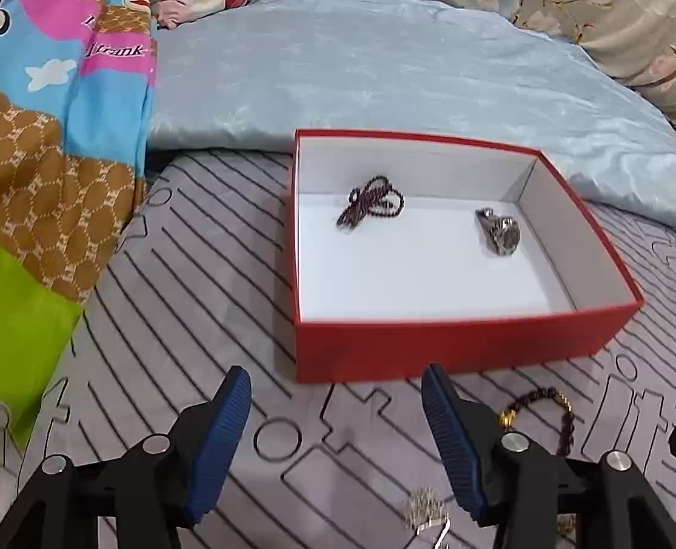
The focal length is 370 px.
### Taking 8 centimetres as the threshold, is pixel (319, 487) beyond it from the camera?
yes

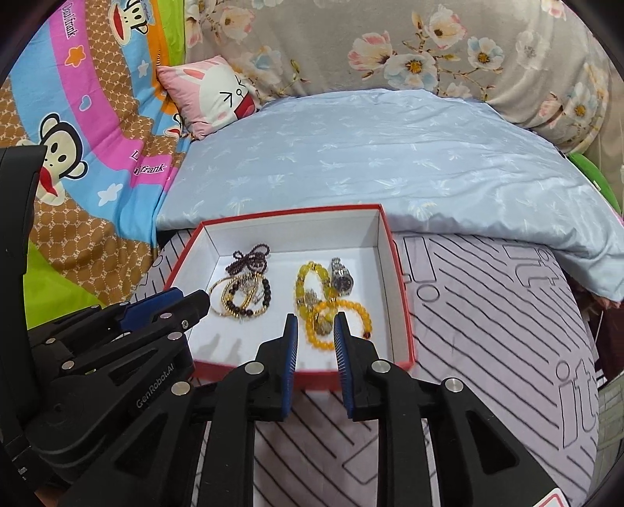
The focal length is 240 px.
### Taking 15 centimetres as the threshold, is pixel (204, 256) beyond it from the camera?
yes

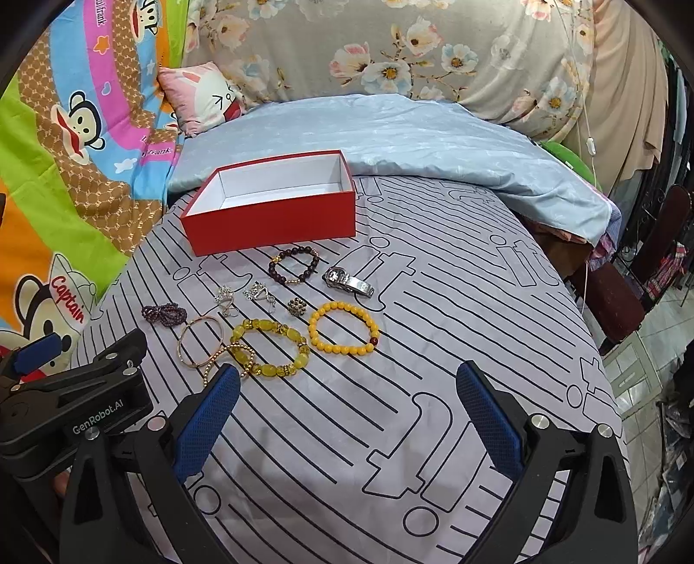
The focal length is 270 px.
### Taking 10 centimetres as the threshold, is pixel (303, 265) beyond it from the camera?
yes

